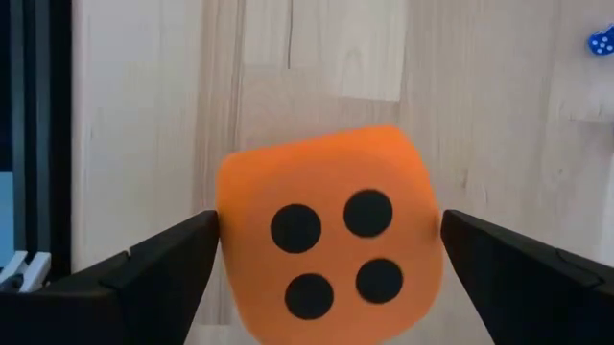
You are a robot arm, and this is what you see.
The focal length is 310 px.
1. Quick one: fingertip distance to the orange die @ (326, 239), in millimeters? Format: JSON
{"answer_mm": 6}
